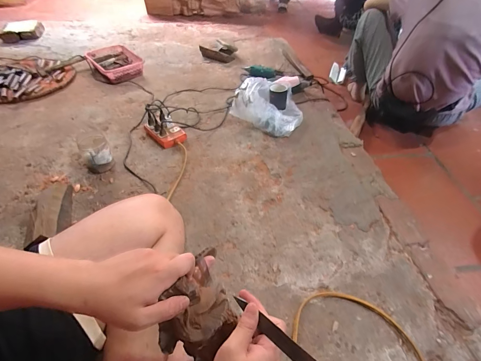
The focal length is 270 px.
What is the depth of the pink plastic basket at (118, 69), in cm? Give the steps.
Opposite edges: (86, 61), (143, 61)
Physical span ≈ 32.5 cm
Apparent span = 143 − 86 = 57 px
Distance from the camera = focal length × physical span ÷ apparent span = 270 × 32.5 ÷ 57 = 153.9 cm
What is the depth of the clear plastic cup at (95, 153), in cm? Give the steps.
Opposite edges: (89, 132), (102, 173)
Physical span ≈ 14.9 cm
Apparent span = √((102 − 89)² + (173 − 132)²) = 43 px
Distance from the camera = focal length × physical span ÷ apparent span = 270 × 14.9 ÷ 43 = 93.6 cm
